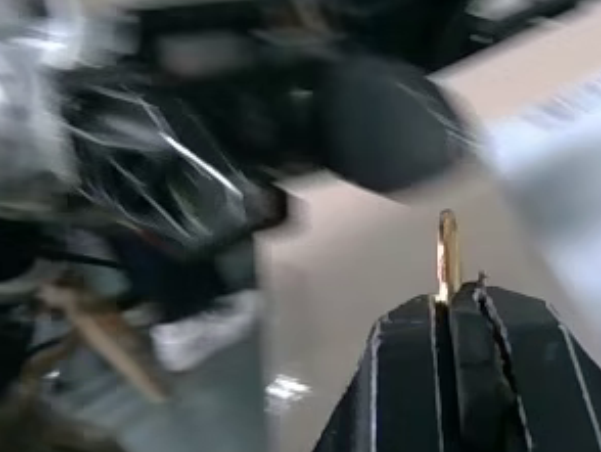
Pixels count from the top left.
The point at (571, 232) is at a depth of 210 millimeters.
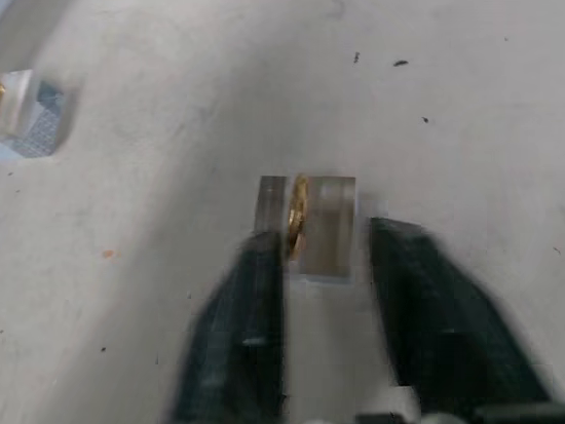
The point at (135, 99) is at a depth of 148 millimeters.
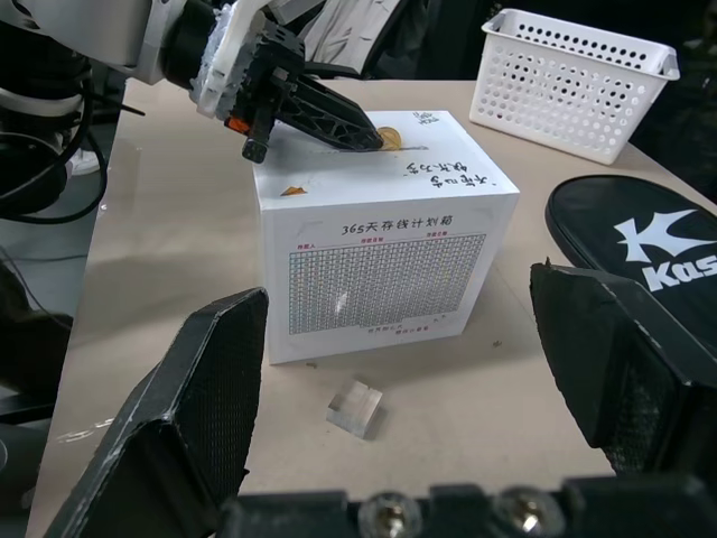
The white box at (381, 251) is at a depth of 283 millimeters.
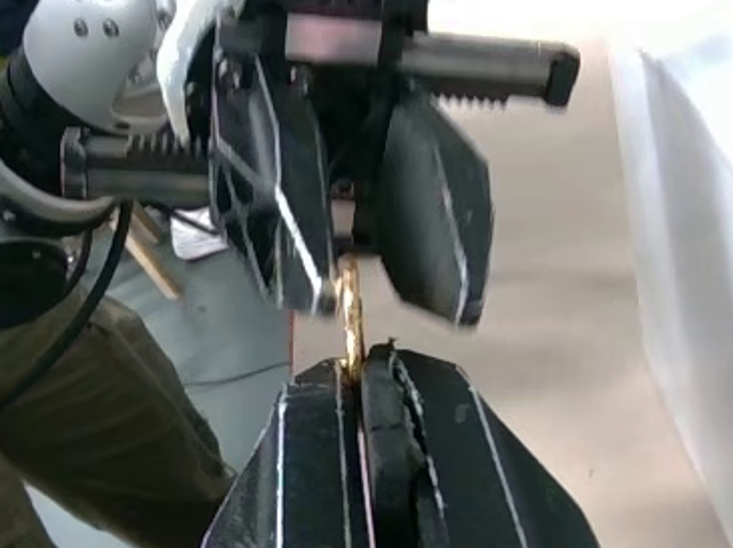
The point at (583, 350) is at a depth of 314 millimeters.
